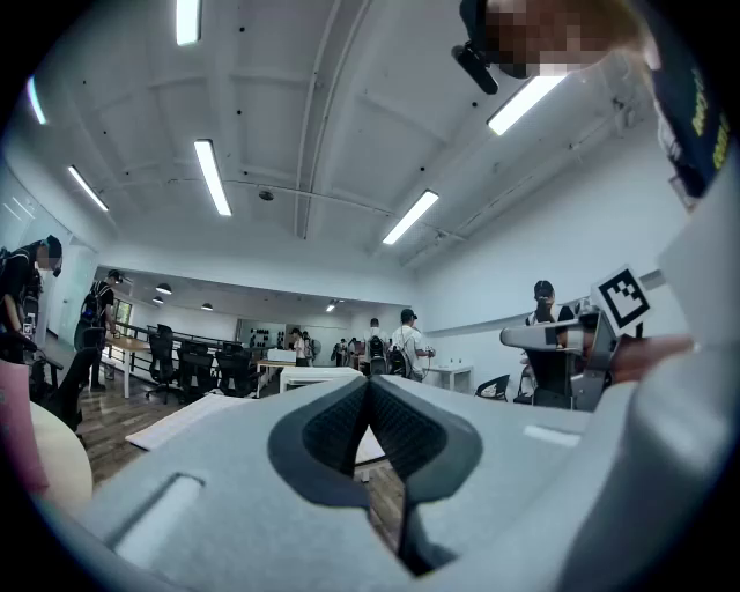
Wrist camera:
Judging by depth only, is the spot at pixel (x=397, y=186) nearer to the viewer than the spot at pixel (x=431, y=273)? Yes.
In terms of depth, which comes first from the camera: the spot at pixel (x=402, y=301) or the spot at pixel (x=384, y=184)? In this photo, of the spot at pixel (x=402, y=301) and the spot at pixel (x=384, y=184), the one closer to the camera is the spot at pixel (x=384, y=184).
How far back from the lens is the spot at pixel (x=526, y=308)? From where the picture was taken, the spot at pixel (x=526, y=308) is about 1.97 m away.
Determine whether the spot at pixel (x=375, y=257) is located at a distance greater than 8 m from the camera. No.
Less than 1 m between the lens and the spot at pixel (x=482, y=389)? No.
